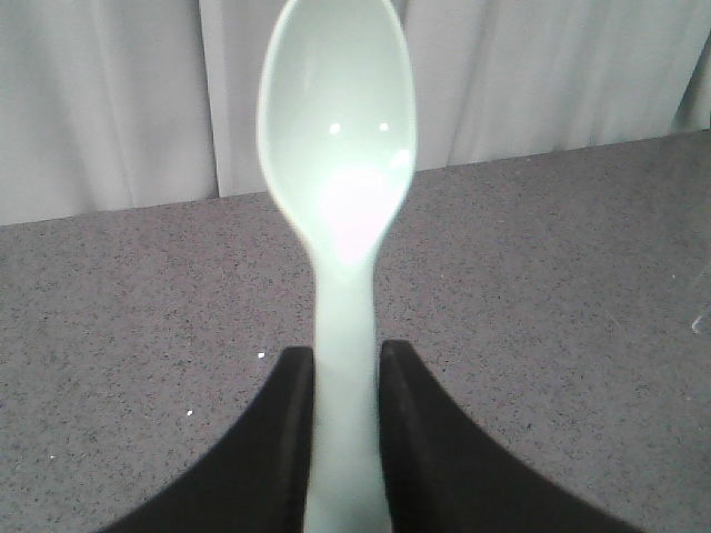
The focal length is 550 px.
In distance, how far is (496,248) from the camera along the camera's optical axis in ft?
2.194

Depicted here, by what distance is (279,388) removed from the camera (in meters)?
0.095

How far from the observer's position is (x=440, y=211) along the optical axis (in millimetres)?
714

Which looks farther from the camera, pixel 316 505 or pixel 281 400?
pixel 316 505

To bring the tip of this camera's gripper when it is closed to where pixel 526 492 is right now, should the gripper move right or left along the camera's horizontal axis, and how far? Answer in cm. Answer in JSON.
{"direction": "right", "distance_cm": 2.2}

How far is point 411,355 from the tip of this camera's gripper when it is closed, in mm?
19

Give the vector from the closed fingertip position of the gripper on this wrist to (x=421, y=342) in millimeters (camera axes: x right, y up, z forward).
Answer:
(78, -72, 439)

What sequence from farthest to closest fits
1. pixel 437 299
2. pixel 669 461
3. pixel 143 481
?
pixel 437 299 → pixel 669 461 → pixel 143 481

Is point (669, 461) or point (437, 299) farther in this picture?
point (437, 299)

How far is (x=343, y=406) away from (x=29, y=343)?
531mm

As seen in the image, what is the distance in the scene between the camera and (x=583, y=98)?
0.791m

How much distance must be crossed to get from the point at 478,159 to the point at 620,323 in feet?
1.039

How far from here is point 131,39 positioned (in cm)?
55.1

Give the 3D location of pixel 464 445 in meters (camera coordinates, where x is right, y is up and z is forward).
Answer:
(0.017, -0.029, 0.078)

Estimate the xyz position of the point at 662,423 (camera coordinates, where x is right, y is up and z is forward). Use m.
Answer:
(0.290, -0.166, 0.505)

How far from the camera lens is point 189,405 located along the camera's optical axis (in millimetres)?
493

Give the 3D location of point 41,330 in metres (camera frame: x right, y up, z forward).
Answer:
(-0.301, -0.087, 0.546)

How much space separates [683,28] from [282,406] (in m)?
0.870

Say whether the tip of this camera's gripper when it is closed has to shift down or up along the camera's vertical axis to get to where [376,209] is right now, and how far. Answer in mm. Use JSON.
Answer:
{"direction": "up", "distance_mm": 38}

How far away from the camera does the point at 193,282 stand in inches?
23.78

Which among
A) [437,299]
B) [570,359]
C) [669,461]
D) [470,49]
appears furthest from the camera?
[470,49]

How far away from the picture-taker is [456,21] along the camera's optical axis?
0.629 meters

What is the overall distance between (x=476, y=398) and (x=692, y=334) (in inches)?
10.21

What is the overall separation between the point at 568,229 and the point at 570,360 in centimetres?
21.0

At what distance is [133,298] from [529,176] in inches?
21.49

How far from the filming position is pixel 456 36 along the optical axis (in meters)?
0.641

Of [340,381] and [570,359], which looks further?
[570,359]
